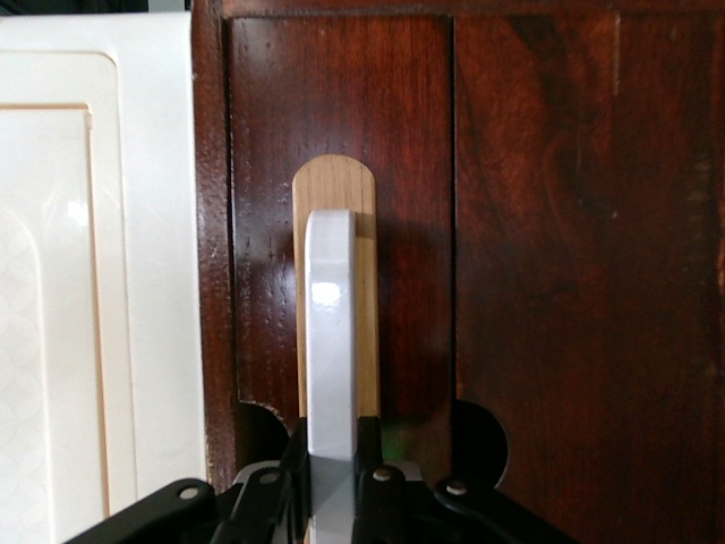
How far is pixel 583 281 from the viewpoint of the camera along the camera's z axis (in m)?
0.159

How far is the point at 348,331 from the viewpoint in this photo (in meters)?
0.136

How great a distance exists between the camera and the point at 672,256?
0.157m

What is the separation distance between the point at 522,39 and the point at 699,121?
0.224 feet

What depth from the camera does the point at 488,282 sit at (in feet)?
0.526

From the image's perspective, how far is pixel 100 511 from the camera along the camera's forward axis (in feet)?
0.580

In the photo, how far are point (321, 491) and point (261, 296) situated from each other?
71 millimetres

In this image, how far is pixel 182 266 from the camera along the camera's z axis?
0.547ft

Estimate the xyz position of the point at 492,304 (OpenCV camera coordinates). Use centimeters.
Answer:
(4.6, 1.0, 16.1)

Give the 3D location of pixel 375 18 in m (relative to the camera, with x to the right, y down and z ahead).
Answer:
(0.003, -0.092, 0.155)

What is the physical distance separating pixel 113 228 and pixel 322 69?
98mm

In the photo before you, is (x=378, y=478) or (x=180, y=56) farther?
(x=180, y=56)

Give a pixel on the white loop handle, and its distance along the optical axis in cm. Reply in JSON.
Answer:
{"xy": [330, 340], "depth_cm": 13.6}

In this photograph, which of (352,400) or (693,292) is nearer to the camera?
(352,400)

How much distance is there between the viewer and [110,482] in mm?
175

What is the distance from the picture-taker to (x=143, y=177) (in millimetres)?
164

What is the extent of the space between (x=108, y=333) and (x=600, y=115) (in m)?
0.200
